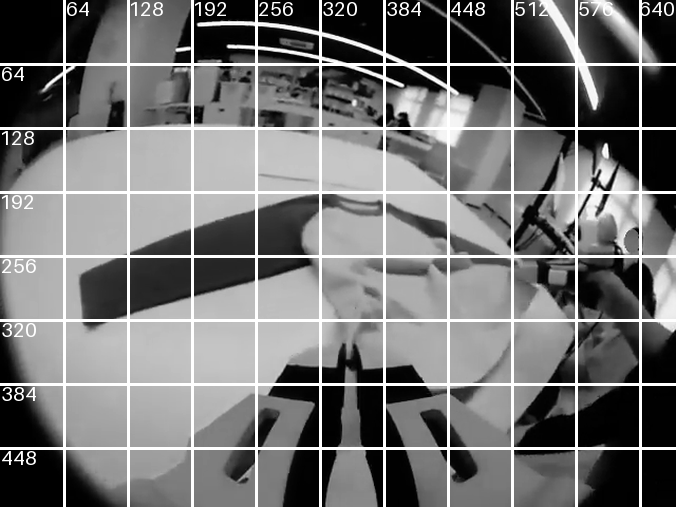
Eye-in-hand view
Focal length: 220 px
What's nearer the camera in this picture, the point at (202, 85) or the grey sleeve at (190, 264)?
the grey sleeve at (190, 264)
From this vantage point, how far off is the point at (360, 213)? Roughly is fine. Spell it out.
forty-two centimetres
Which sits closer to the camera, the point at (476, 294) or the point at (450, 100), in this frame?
the point at (476, 294)
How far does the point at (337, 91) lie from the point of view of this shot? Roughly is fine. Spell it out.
four hundred ninety-three centimetres
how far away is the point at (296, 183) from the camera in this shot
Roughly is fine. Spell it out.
forty-six centimetres
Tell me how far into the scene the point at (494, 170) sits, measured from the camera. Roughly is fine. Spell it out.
three hundred fifty-four centimetres
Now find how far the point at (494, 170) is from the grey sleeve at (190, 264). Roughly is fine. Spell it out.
four hundred eighty-one centimetres
